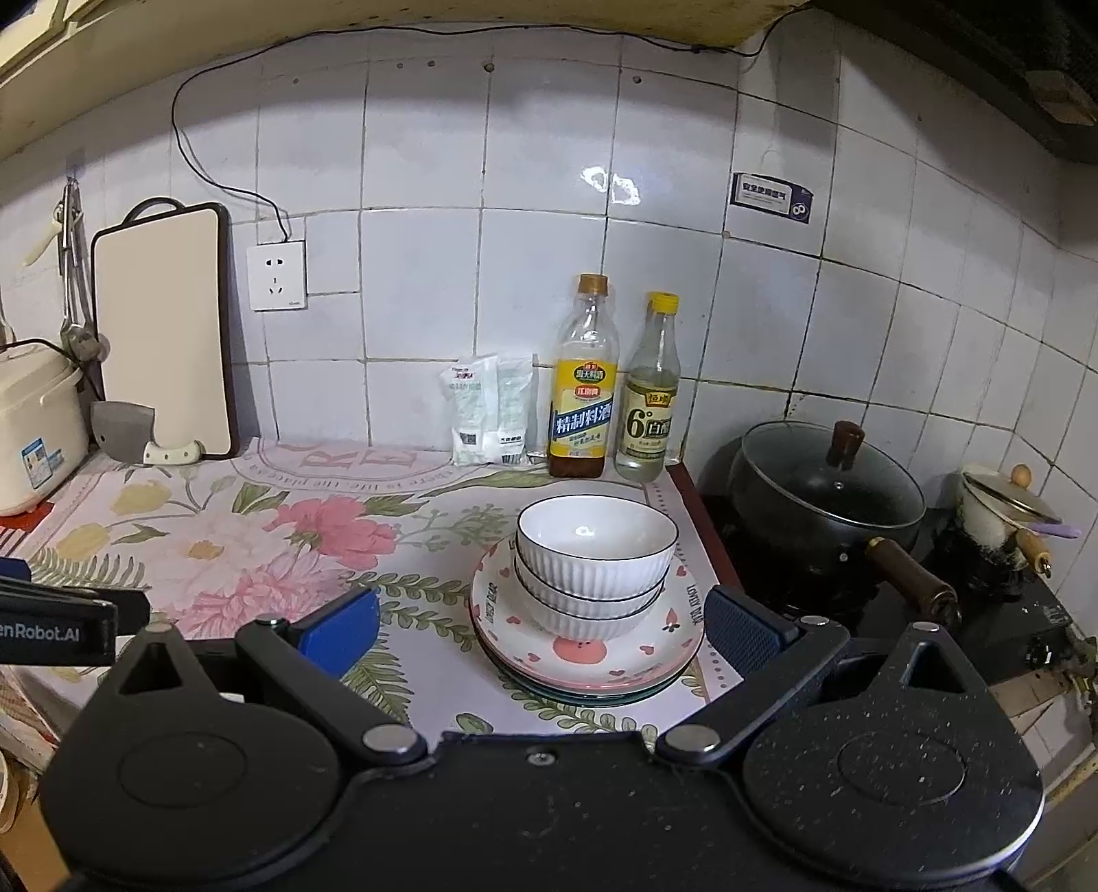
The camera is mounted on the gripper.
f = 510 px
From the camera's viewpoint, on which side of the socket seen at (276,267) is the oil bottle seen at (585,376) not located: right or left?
left
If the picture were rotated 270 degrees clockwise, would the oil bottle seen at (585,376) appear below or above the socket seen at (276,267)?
above
